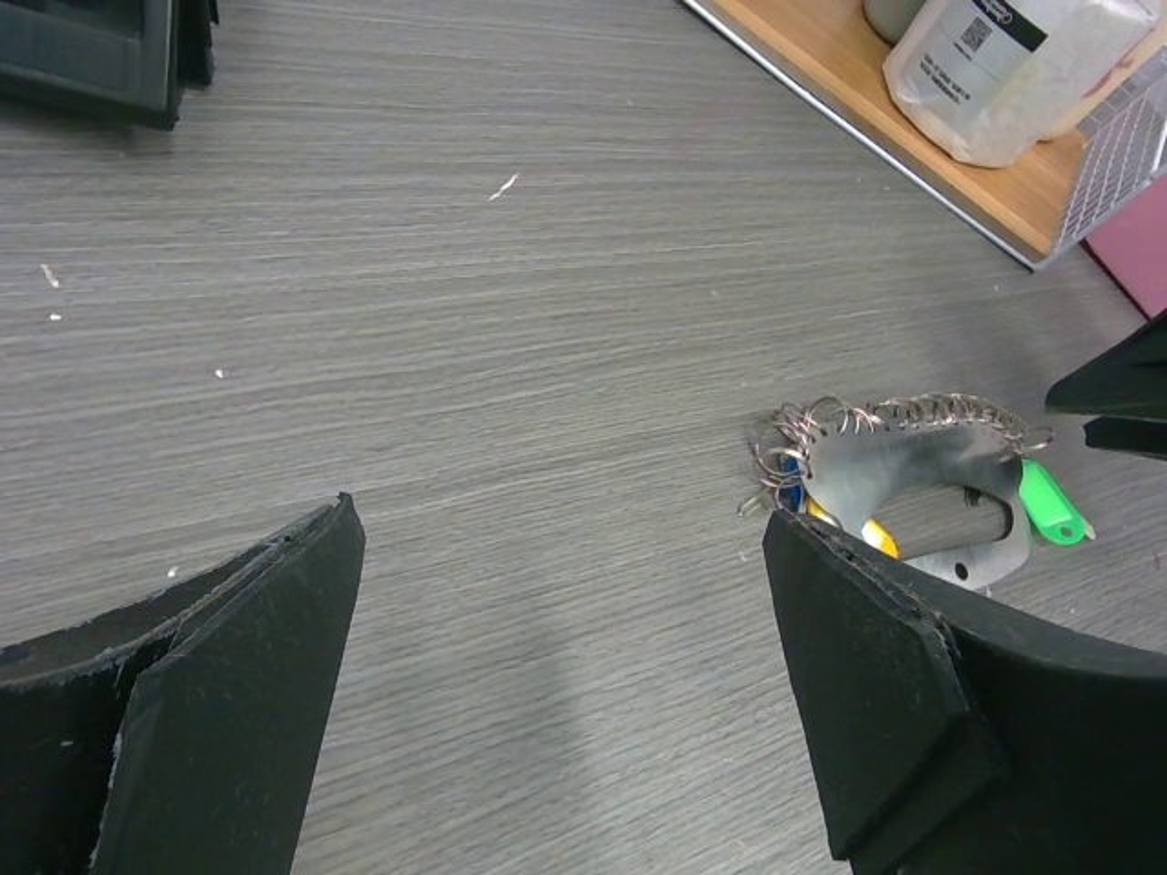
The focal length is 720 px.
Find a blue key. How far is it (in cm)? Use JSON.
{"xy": [794, 493], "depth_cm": 30.0}
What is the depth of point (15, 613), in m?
0.201
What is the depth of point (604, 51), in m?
0.415
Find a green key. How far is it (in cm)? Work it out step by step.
Pixel: (1049, 502)
Edges: (1023, 476), (1075, 543)
Size in the image = √((1075 - 1023)² + (543 - 476)²) = 85 px
Real size ≈ 3.9 cm
Distance from the camera = focal length × real size / size in the image = 720 × 3.9 / 85 = 33.0 cm
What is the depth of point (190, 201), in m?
0.280
